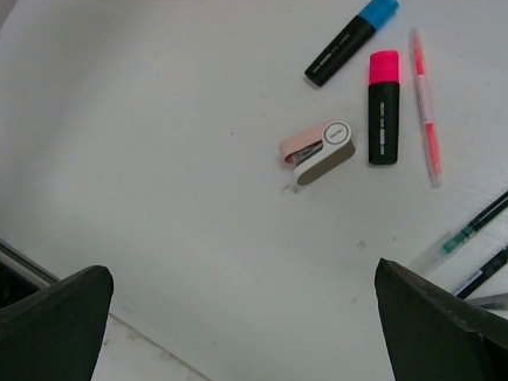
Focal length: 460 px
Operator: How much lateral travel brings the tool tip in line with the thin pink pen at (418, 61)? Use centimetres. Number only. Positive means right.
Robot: 14.9
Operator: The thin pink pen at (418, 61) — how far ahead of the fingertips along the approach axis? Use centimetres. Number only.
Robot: 28.6
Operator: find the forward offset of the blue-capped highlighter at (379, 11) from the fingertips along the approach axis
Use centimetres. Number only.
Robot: 34.0
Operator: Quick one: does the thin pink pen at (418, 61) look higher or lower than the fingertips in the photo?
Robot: higher
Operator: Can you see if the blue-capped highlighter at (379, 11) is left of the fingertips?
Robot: no
